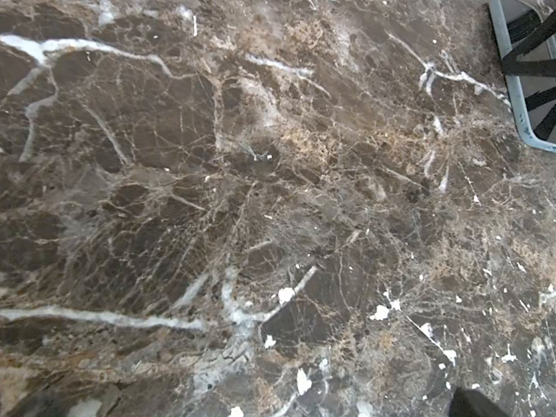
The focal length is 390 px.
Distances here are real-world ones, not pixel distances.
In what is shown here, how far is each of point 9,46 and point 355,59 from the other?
0.205m

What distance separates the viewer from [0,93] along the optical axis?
0.155 metres

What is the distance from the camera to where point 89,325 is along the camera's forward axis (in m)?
0.152

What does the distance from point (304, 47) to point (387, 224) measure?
11.8cm

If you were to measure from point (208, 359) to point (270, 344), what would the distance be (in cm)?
3.1

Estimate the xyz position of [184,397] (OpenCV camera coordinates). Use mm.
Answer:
(-40, 74, 163)

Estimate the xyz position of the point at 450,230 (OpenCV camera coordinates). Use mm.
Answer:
(117, 14, 274)

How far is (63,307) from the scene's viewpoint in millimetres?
149

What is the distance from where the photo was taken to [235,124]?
209 mm

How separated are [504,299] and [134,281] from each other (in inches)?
9.95

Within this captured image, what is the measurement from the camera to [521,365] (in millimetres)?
275

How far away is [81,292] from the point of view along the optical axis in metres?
0.153

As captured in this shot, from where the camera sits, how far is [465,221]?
0.285 metres

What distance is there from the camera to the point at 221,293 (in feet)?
0.597

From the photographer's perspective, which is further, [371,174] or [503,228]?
[503,228]

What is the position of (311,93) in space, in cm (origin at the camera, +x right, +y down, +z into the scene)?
(2.0, -6.7, 24.2)

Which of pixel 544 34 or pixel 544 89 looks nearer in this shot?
pixel 544 34

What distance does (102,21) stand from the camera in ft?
0.605

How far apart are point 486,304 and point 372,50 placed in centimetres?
18.3

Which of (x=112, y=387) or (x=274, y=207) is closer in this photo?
(x=112, y=387)

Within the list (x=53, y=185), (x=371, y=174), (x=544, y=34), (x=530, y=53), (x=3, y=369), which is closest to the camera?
(x=3, y=369)

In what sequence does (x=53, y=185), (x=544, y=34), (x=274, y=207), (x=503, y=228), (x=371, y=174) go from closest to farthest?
(x=53, y=185) → (x=274, y=207) → (x=371, y=174) → (x=503, y=228) → (x=544, y=34)

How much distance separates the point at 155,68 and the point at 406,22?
0.709 feet
